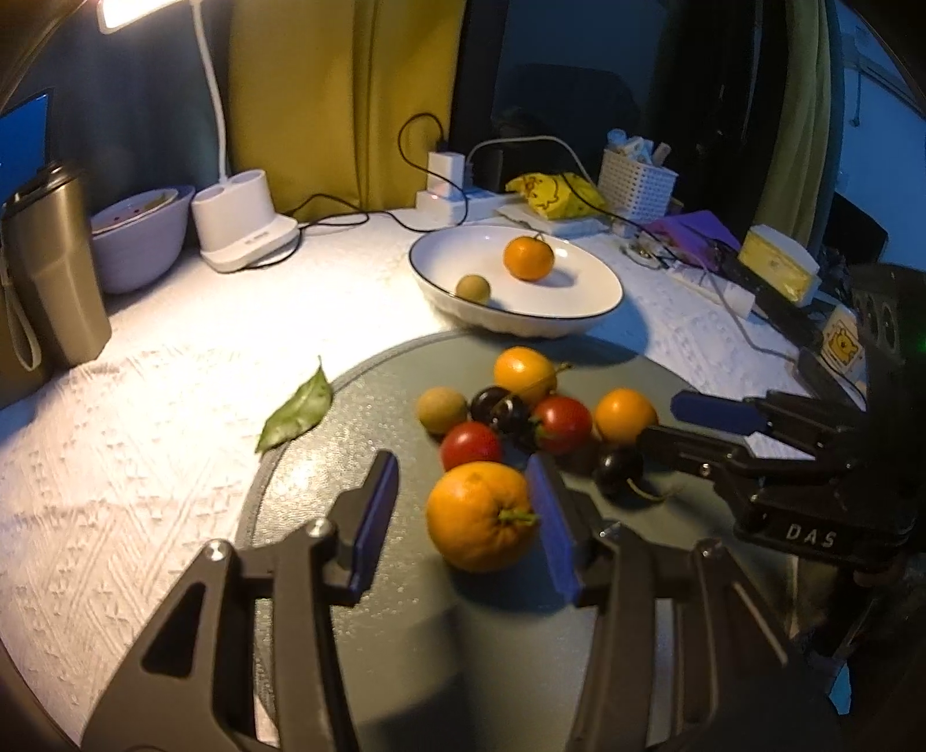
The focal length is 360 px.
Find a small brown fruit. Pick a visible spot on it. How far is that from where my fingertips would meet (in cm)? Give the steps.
Where the fingertips would meet: pixel (459, 465), depth ~ 13.1 cm
Small brown fruit: pixel (441, 409), depth ~ 16.7 cm
Ahead = object depth - fingertip depth = 16.7 - 13.1 = 3.6 cm
Right of the fingertips ~ -0.9 cm
Down from the fingertips ~ -1.8 cm
Total distance = sqrt(ahead**2 + right**2 + down**2) = sqrt(3.6**2 + (-0.9)**2 + (-1.8)**2) = 4.1 cm
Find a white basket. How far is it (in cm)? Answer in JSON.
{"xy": [637, 185], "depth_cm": 42.7}
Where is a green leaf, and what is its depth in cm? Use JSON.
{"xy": [298, 408], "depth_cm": 17.9}
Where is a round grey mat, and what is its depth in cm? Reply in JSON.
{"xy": [359, 440], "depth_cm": 17.1}
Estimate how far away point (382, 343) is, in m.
0.230
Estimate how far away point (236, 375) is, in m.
0.191
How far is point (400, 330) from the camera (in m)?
0.243
